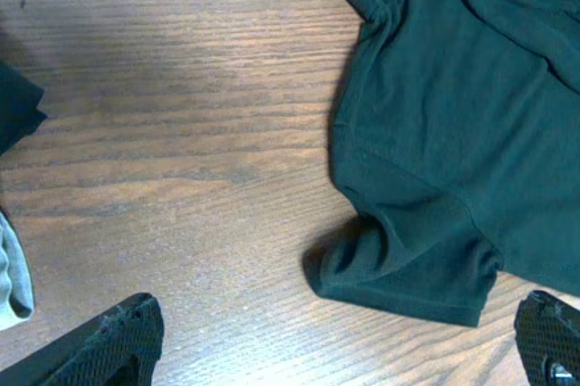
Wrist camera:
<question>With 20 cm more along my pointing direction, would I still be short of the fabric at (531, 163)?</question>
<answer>Yes</answer>
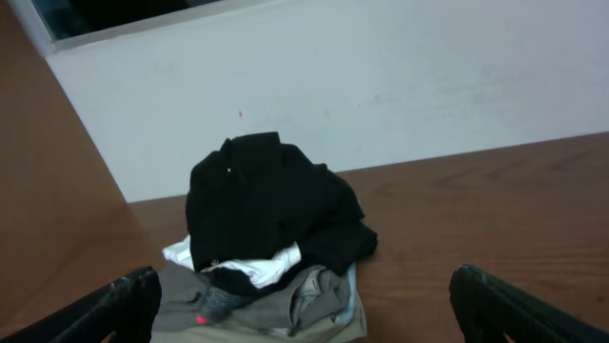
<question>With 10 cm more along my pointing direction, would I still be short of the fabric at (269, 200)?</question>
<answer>Yes</answer>
